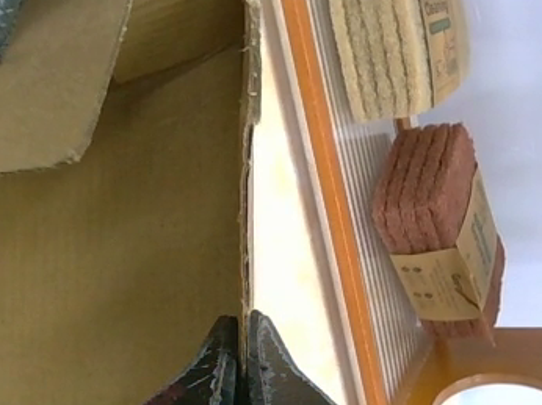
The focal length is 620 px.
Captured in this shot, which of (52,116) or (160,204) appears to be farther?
(160,204)

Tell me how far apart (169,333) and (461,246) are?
0.317 m

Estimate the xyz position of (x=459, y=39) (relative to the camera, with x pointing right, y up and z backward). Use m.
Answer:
(0.143, 0.123, -0.476)

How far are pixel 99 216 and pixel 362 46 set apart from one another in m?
0.271

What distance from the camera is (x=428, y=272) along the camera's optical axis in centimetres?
45.0

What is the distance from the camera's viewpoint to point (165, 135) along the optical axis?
17.6cm

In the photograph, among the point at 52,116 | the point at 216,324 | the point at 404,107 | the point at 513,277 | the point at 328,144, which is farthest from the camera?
the point at 513,277

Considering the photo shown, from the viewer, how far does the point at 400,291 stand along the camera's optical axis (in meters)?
0.500

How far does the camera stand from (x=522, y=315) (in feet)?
2.224

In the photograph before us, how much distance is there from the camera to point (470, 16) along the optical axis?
0.625 meters

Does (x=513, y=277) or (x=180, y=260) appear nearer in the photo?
(x=180, y=260)

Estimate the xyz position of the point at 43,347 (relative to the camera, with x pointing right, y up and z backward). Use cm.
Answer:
(-6.8, -4.3, -17.9)

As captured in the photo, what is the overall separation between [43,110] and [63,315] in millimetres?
91

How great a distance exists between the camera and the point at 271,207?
0.353 metres

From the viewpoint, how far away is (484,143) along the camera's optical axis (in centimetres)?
65.1

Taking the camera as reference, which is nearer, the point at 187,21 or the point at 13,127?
the point at 13,127

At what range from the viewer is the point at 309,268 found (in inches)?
15.28

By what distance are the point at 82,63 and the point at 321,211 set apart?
0.979ft

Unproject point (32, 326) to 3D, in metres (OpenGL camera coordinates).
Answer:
(-0.072, -0.037, -0.181)

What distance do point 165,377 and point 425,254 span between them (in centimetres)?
30.9

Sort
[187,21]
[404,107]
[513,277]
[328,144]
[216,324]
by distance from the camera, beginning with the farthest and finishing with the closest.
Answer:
[513,277] → [404,107] → [328,144] → [187,21] → [216,324]

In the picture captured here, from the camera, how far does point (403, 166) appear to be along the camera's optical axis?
456 millimetres

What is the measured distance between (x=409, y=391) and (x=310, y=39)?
286 millimetres
